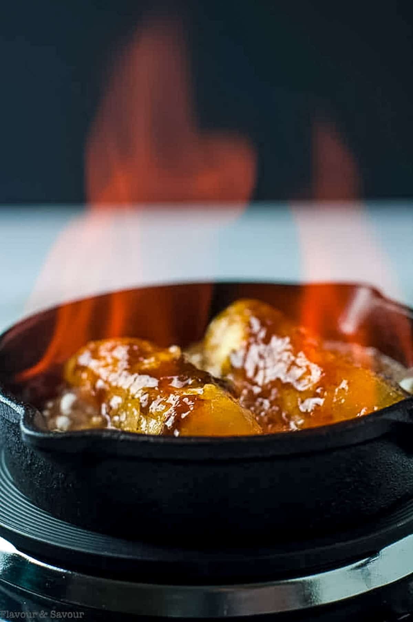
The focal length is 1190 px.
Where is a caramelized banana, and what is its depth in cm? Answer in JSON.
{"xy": [145, 392], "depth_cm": 43.4}
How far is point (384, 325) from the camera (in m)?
0.535
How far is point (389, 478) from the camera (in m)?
0.409
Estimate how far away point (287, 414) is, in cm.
44.8
